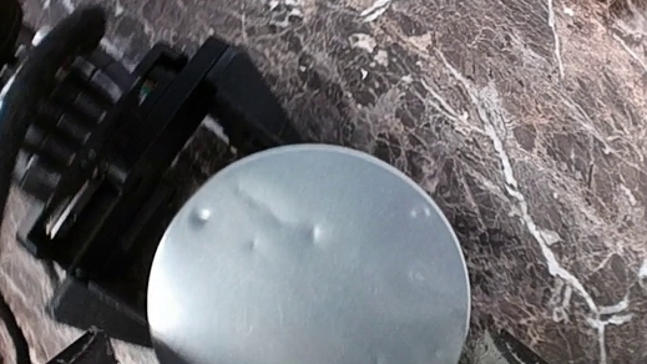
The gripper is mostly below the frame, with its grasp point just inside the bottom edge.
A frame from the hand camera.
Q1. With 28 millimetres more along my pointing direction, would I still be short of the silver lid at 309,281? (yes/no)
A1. No

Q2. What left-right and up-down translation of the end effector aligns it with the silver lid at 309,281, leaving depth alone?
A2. Right 4 millimetres, up 11 millimetres

